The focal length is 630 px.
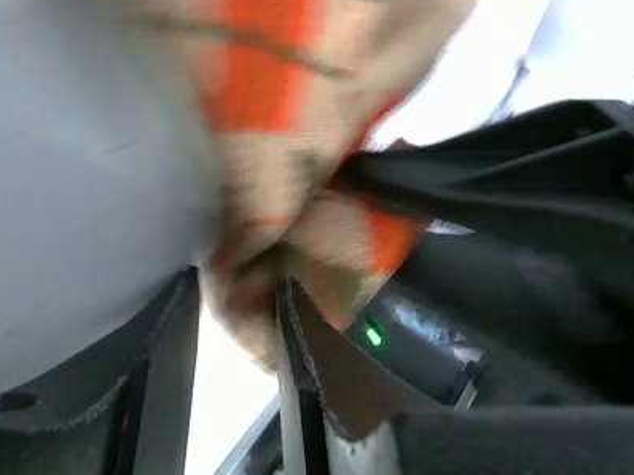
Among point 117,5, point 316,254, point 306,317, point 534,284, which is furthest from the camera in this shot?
point 534,284

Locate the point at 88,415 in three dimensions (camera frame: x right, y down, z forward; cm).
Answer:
(-2.4, 1.9, 6.5)

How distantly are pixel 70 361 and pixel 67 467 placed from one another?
3.8cm

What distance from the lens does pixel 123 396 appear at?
0.254ft

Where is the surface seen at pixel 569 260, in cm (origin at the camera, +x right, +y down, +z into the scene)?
(5.7, 0.5, 14.8)

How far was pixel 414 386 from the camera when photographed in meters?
0.365

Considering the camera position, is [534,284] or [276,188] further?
[534,284]

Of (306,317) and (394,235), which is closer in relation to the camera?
(306,317)

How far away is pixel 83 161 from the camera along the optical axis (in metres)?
0.094

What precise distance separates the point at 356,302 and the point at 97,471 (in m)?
0.115

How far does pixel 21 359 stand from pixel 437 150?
0.126m

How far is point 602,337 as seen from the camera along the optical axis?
0.168 m

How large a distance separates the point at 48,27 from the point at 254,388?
0.710ft

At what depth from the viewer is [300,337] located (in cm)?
10.3

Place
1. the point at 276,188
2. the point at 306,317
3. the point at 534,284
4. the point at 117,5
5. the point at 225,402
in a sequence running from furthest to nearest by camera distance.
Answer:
the point at 225,402, the point at 534,284, the point at 276,188, the point at 306,317, the point at 117,5

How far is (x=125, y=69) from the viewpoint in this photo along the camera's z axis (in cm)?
9.1

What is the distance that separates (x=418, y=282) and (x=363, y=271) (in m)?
0.021

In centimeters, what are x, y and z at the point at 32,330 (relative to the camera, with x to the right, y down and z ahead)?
(-4.9, 1.6, 10.4)

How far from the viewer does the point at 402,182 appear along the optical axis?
0.170 meters

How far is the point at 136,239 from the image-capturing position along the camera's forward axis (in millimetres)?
119

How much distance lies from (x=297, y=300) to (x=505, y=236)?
6.1cm

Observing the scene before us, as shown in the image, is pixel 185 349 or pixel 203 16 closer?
pixel 203 16

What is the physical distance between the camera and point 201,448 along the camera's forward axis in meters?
0.247
